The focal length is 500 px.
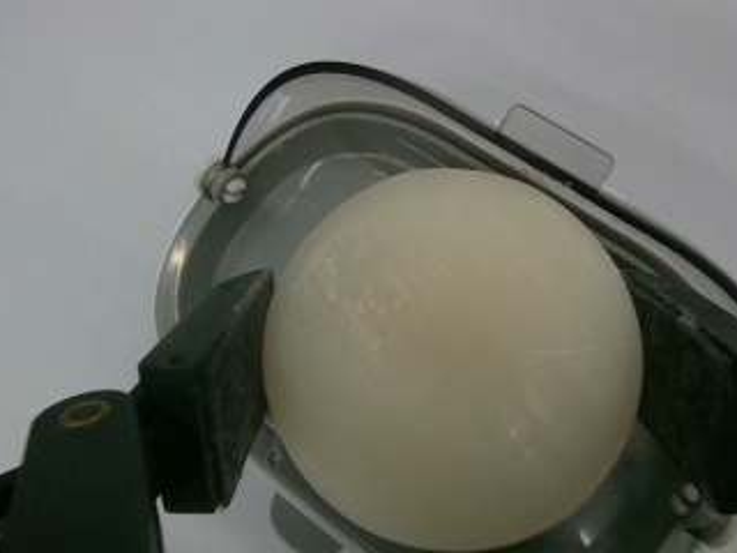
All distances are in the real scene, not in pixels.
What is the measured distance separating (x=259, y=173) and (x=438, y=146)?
44 mm

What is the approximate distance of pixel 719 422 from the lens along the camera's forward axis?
2.56 inches

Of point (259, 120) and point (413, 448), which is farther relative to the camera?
point (259, 120)

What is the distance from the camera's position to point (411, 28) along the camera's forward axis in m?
0.159

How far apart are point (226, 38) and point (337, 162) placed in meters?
0.086

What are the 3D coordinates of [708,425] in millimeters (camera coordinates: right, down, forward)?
(48, 21, 67)

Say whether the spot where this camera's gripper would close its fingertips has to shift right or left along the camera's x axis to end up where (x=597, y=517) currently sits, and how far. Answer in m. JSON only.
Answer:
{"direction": "right", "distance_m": 0.026}

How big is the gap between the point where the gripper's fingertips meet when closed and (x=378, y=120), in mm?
47

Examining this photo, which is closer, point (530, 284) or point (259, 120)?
point (530, 284)

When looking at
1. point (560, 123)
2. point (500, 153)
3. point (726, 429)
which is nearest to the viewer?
point (726, 429)

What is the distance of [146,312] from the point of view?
175 millimetres

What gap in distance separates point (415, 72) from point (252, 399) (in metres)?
0.117

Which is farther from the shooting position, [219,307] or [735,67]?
[735,67]

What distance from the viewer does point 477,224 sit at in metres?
0.076

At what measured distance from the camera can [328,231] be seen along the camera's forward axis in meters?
0.083

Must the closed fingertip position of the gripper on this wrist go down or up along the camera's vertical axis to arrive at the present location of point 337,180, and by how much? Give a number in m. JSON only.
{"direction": "up", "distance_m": 0.029}

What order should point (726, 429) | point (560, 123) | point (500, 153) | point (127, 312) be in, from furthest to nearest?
point (127, 312)
point (560, 123)
point (500, 153)
point (726, 429)

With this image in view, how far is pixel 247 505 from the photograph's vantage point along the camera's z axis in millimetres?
160

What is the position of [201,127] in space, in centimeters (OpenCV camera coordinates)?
(-5.7, -5.1, 17.5)

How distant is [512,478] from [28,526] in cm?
5.8

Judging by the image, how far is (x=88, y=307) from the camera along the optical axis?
18.1 centimetres

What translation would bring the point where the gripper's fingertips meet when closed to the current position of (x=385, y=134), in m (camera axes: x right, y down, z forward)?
(-0.013, -0.041, 0.012)

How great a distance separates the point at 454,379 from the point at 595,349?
0.072 feet

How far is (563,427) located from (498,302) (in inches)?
0.82

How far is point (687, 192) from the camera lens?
0.443ft

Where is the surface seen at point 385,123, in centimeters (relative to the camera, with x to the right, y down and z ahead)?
(0.4, -3.7, 12.0)

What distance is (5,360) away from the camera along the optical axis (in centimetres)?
18.7
